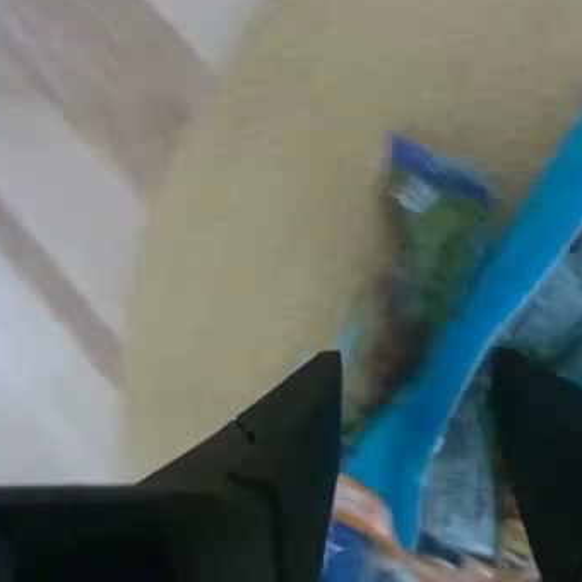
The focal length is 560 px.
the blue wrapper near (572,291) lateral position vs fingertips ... 2.7 cm to the right
